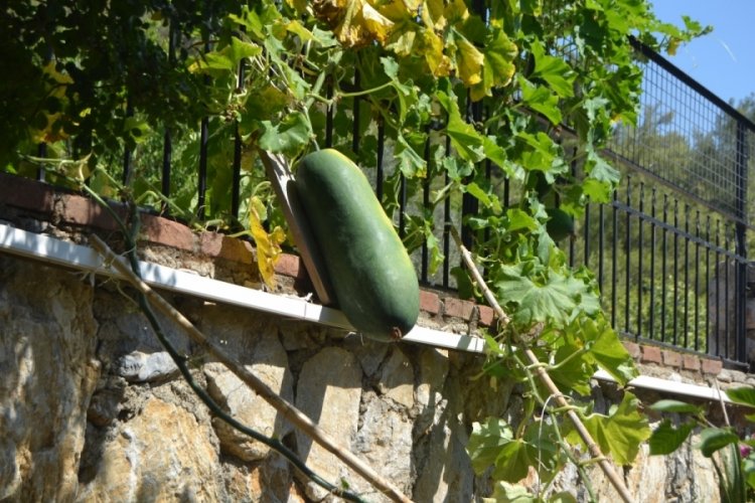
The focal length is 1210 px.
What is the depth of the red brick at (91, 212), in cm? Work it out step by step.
Edges: (57, 208), (115, 219)
True span: about 14.3 cm
Apparent span = sqrt((115 - 57)^2 + (219 - 208)^2) = 59 px
Depth = focal length * true span / apparent span = 1210 * 14.3 / 59 = 293.3 cm
